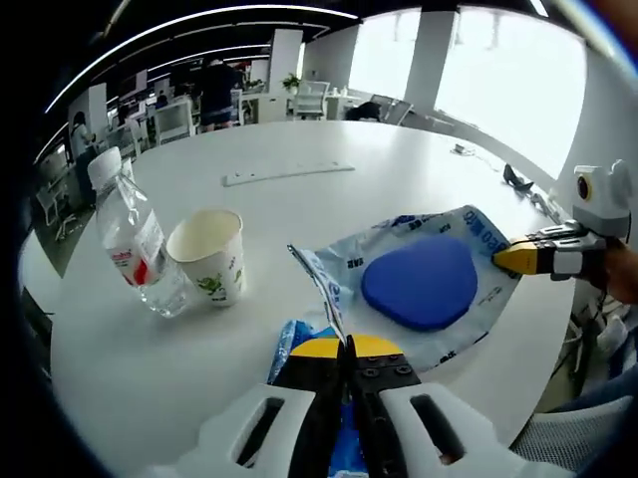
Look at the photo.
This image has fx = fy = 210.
As the crow flies, the paper cup located at (210, 255) to the spot at (379, 119) is 255.8 cm.
As the crow flies, the blue packet located at (286, 343) to the spot at (386, 100) is 278.3 cm.
As the crow flies, the spot at (420, 110) to the white table located at (329, 139) is 249.5 cm.
As the crow flies, the spot at (272, 176) to the spot at (239, 346) is 34.0 cm.
As the crow flies, the spot at (188, 367) to the spot at (345, 253) is 18.5 cm.
The distance between the camera and the white table located at (329, 139) comes out to 64.3 cm.
Measured from the camera, the paper cup located at (210, 255) is 14.0 cm away.
